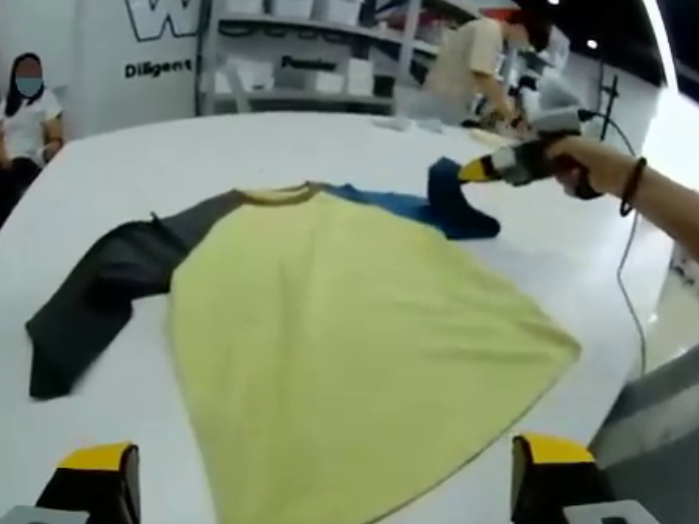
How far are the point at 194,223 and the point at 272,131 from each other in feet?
1.744

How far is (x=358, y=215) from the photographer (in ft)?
1.437

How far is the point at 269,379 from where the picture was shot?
0.218 metres

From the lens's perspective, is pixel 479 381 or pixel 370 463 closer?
pixel 370 463

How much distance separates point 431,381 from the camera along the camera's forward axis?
0.239 meters

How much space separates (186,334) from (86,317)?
0.331 feet

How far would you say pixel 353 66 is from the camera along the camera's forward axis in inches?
87.81

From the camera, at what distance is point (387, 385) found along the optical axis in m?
0.230

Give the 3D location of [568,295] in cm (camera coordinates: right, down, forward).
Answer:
(30.6, 3.9, 38.6)

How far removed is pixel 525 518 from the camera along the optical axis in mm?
61

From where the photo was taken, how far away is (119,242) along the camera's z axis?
12.05 inches

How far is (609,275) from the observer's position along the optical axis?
47.9 centimetres

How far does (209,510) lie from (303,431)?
8.0 cm

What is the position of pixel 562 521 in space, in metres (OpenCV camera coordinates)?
(0.056, 0.062, 0.050)

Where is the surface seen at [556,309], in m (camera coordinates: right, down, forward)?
(0.259, 0.053, 0.353)

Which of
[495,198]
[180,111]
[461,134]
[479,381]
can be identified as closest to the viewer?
[479,381]

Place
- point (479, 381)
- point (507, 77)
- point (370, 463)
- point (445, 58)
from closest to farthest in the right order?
1. point (370, 463)
2. point (479, 381)
3. point (445, 58)
4. point (507, 77)

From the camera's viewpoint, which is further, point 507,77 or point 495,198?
point 507,77

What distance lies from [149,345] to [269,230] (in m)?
0.199

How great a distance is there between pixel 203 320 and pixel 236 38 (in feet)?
8.821

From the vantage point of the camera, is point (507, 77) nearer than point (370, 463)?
No

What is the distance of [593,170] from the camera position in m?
0.284

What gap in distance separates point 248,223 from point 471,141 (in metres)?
1.156
